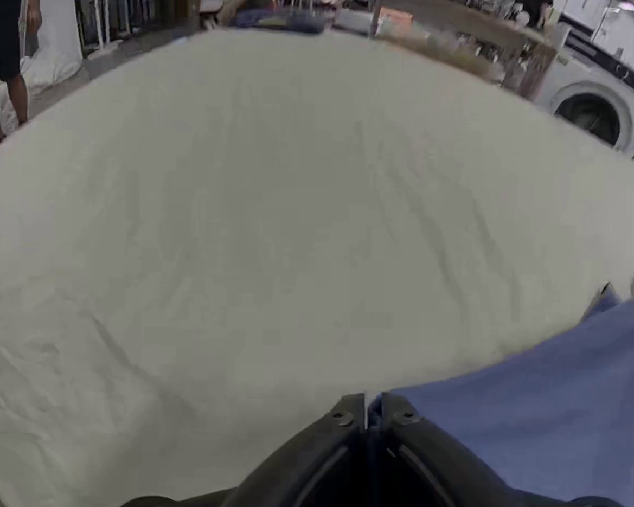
What depth does the camera see the spot at [321, 136] at? (Unit: millimeters) Number only.
388
Give the depth of the spot at [610, 107] relative to the camera. (Unit: millimeters) Number only.
828
Would you say the spot at [449, 211] sits under 200 mm away from the camera? Write 1 for yes and 0 for no.
0
Tell me the distance between the camera and the spot at [164, 347]. (Unit: millimeters) Number only.
212
